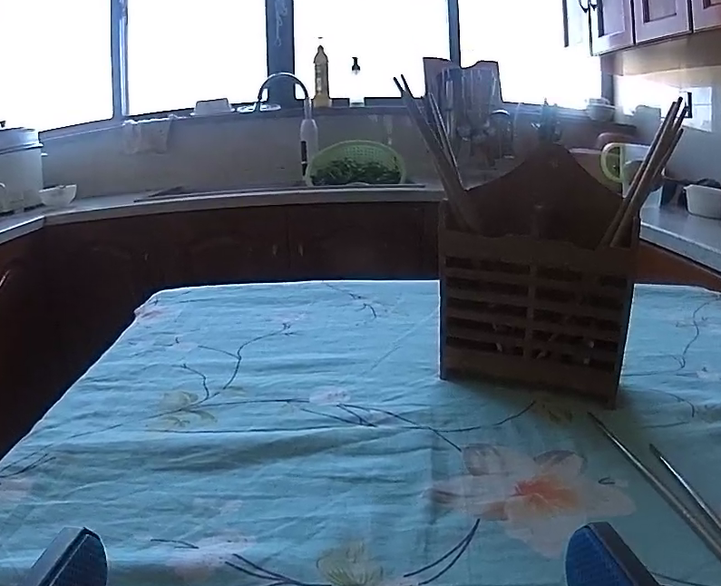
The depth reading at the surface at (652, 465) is 0.33 metres.
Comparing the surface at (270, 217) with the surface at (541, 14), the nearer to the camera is the surface at (270, 217).
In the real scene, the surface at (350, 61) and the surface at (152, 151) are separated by 0.84 metres, point to point.
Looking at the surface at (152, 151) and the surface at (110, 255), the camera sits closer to the surface at (110, 255).
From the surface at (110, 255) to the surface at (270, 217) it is 0.48 metres.
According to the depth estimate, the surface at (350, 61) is 2.12 metres from the camera.
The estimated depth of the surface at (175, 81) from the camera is 2.07 metres.
